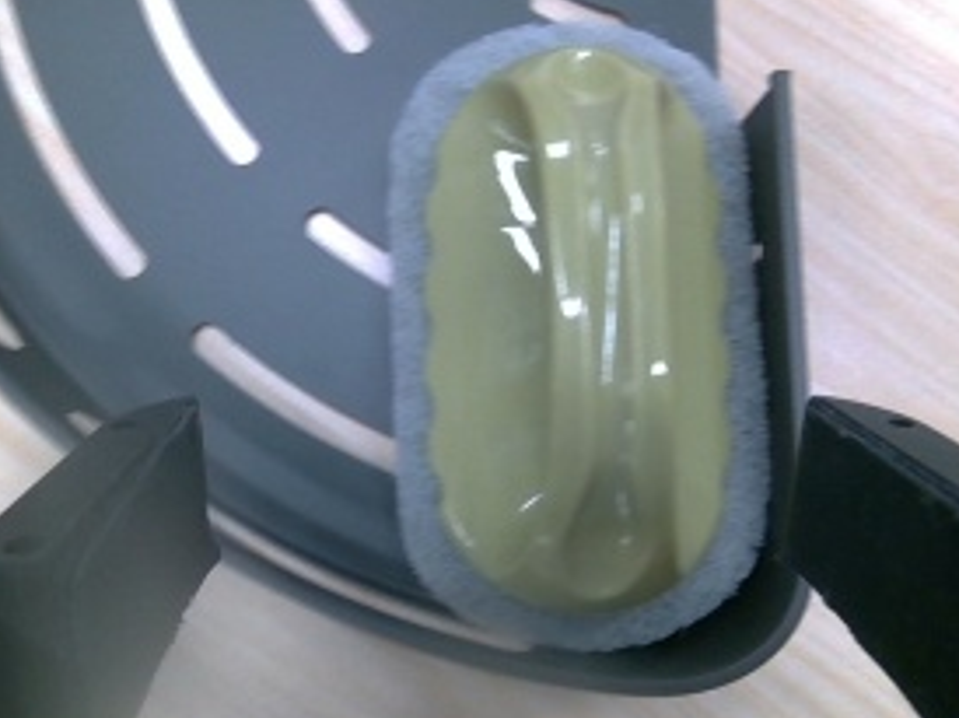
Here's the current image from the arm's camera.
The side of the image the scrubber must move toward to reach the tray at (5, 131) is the left.
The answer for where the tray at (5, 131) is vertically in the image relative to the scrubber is up.
